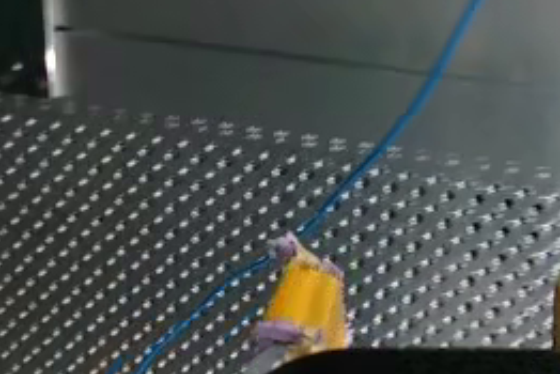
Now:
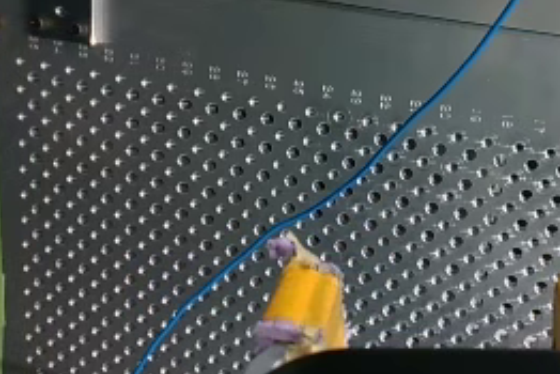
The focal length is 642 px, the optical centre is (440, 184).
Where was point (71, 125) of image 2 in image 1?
[36, 173]
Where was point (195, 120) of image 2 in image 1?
[155, 166]
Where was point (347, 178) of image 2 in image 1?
[306, 215]
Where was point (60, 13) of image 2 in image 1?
[18, 69]
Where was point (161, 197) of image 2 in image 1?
[127, 240]
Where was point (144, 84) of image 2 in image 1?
[105, 134]
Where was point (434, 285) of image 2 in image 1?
[393, 314]
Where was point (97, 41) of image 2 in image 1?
[57, 95]
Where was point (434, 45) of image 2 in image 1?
[381, 91]
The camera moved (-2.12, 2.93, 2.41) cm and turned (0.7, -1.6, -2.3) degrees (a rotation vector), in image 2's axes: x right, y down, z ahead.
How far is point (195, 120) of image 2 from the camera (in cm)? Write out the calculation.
Same point in image 1: (155, 166)
Lens distortion: small
With the camera's turn undone = (155, 166) rotated by (-0.7, 1.6, 2.3) degrees = (177, 163)
Disparity in y = 163 − 120 = 43 px
Pixels from centre = 163 − 184 = -21 px
Depth = (focal length × move down − pixels from centre × move ahead) / disparity = (642 × 2.93 − (-21) × 2.41) / 43 = (1881.06 − (-50.61)) / 43 = 1931.67 / 43 = 44.9 cm
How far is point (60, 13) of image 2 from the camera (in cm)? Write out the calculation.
Same point in image 1: (18, 69)
Lens distortion: small
With the camera's turn undone = (18, 69) rotated by (-0.7, 1.6, 2.3) degrees = (49, 63)
Disparity in y = 63 − 13 = 50 px
Pixels from centre = 63 − 184 = -121 px
Depth = (focal length × move down − pixels from centre × move ahead) / disparity = (642 × 2.93 − (-121) × 2.41) / 50 = (1881.06 − (-291.61)) / 50 = 2172.67 / 50 = 43.5 cm
